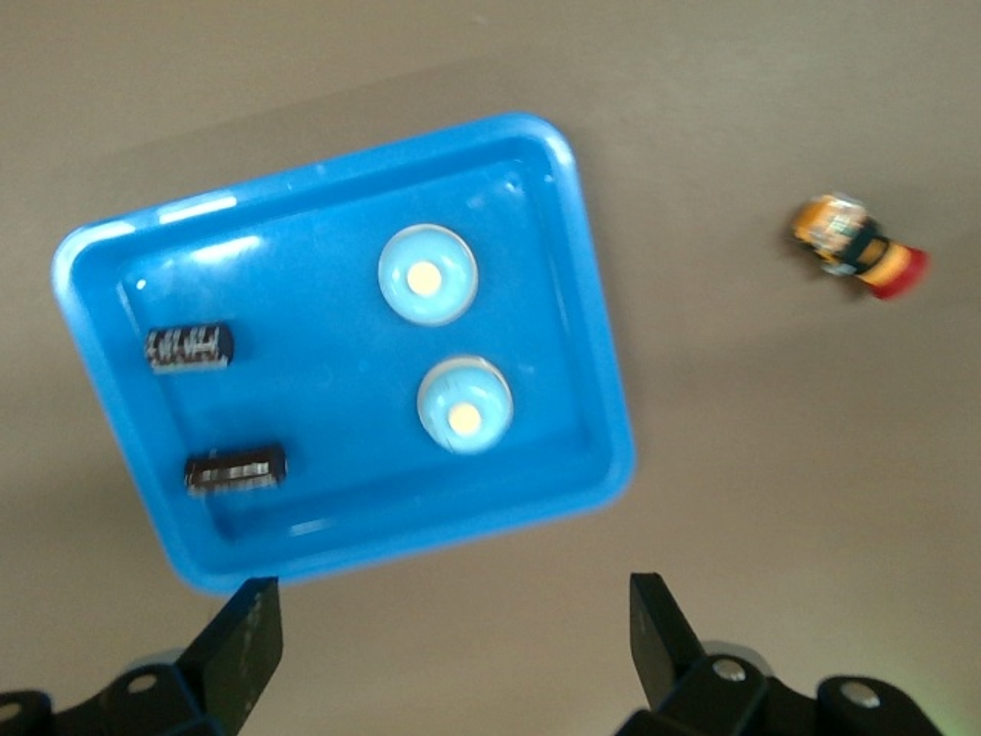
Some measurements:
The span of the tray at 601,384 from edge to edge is 33 cm.
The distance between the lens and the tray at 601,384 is 39 cm.
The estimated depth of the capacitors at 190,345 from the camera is 38 cm.
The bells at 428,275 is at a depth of 36 cm.
